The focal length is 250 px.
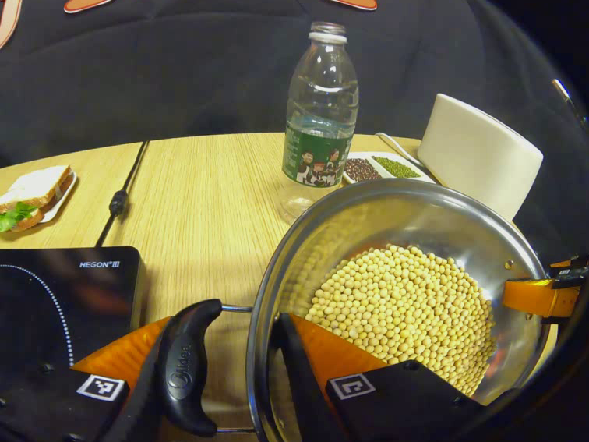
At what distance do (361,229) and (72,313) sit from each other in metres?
0.22

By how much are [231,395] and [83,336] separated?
106 millimetres

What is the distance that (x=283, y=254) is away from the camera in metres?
0.14

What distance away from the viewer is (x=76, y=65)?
243 mm

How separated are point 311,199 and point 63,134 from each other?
560mm

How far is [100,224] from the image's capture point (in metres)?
0.21

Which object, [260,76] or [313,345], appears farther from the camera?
[260,76]

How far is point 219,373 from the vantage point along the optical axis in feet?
0.46

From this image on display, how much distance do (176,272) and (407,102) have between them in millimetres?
523

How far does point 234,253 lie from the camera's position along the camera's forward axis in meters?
0.22

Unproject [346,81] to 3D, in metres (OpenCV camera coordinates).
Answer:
(0.048, -0.116, 0.160)

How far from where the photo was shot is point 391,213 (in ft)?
0.66

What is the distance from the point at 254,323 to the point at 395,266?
0.15m

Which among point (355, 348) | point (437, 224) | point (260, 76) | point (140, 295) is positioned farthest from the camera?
point (260, 76)

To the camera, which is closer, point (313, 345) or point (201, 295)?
point (313, 345)

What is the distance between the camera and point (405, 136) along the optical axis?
19.91 inches

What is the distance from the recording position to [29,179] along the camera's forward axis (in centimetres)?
20.3

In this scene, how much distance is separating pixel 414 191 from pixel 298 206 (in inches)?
4.41

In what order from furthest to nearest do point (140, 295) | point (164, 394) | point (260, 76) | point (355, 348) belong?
1. point (260, 76)
2. point (140, 295)
3. point (355, 348)
4. point (164, 394)

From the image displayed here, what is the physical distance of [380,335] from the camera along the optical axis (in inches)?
6.50

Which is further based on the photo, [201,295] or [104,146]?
[104,146]

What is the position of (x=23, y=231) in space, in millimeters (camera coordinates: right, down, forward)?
(-335, 23, 174)

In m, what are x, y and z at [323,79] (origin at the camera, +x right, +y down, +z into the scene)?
(0.030, -0.117, 0.159)
